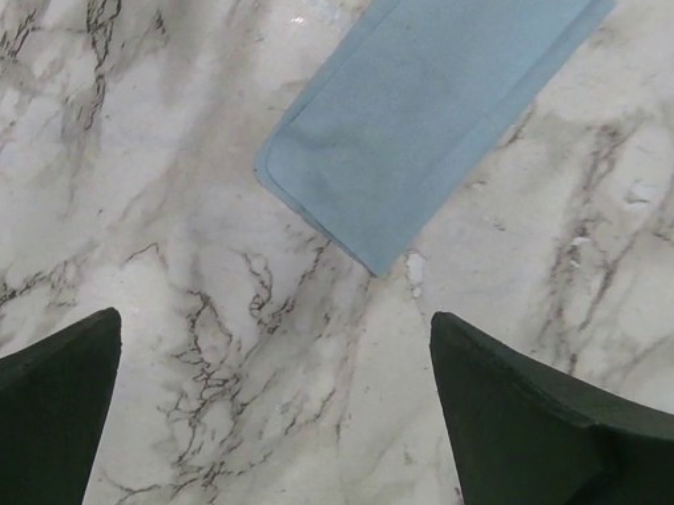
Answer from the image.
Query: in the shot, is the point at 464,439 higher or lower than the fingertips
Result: Lower.
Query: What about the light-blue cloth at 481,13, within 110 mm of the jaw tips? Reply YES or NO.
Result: NO.
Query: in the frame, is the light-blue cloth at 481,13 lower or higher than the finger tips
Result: Higher.
